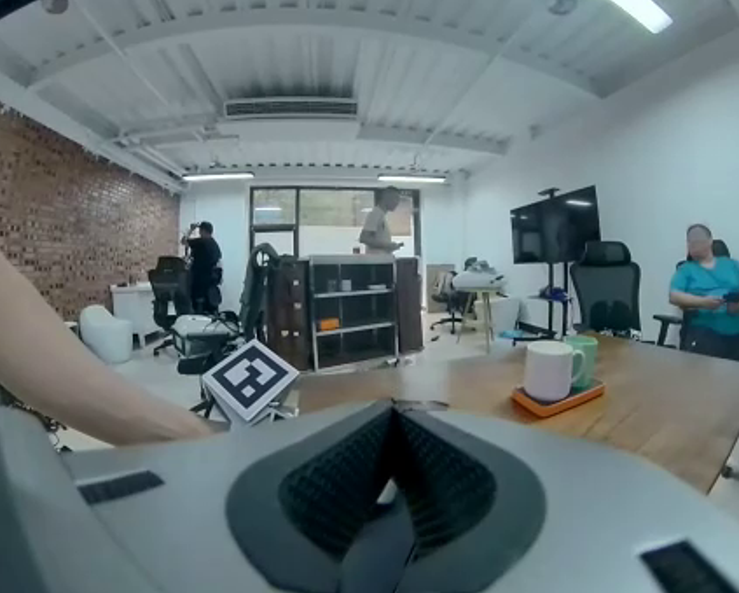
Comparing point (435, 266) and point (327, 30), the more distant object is point (435, 266).
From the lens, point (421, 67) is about 1.93 meters away.
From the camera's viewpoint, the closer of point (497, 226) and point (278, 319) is point (278, 319).
